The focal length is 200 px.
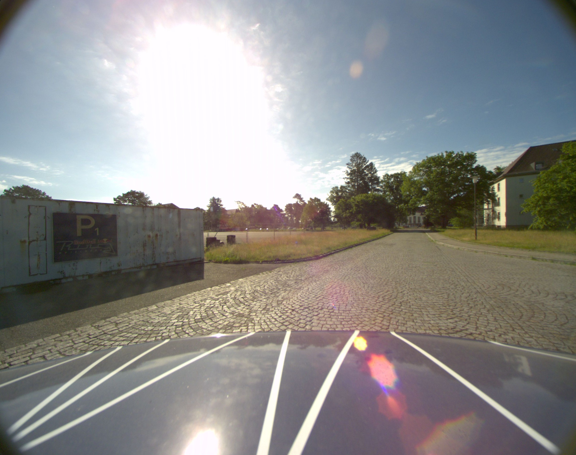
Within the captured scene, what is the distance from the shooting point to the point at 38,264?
5773 millimetres

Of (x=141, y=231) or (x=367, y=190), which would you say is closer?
(x=141, y=231)

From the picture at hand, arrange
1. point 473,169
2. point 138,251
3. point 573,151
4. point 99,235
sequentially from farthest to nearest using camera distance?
point 473,169 → point 573,151 → point 138,251 → point 99,235

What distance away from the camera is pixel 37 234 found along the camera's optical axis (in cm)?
576

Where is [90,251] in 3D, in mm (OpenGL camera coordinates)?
(-6559, -707, -6662)

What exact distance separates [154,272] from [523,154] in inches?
2912

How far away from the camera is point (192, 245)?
9.64 m

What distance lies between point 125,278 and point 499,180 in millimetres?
70766

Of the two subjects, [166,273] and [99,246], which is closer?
[99,246]

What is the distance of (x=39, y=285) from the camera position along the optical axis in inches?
227

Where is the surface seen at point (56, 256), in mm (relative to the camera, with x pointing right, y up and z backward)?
(-6956, -798, -6054)

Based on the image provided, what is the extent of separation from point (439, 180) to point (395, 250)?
133ft

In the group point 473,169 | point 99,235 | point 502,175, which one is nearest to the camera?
point 99,235

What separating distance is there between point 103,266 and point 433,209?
53608 mm

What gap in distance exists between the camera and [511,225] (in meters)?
37.8

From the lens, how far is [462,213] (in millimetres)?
49239

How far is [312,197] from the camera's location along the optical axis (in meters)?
69.3

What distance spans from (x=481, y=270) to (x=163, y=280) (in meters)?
11.0

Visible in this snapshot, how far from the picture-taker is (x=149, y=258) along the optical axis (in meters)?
8.12

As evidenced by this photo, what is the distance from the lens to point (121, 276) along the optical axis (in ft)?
24.2

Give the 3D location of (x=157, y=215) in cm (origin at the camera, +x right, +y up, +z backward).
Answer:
(-546, 59, -837)

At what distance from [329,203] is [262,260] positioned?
5948 centimetres
